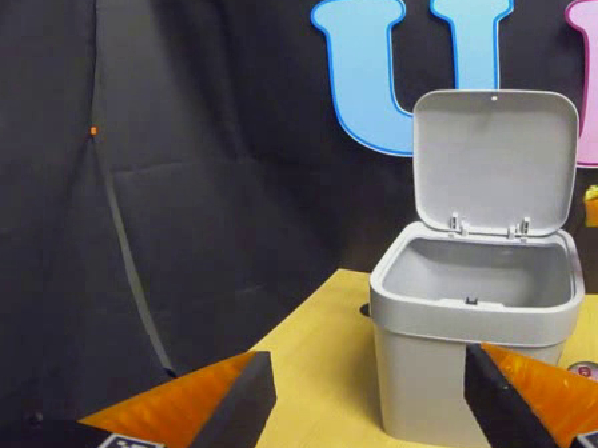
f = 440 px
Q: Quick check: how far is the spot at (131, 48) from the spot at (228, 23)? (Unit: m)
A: Approximately 0.204 meters.
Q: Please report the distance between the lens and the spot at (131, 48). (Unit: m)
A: Approximately 0.726 meters.
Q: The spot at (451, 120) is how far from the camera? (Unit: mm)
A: Approximately 459 millimeters.
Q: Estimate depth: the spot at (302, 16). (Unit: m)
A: Approximately 0.651 meters.
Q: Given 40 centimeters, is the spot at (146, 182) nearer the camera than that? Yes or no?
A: No.
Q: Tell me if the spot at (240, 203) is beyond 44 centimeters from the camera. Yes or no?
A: Yes.
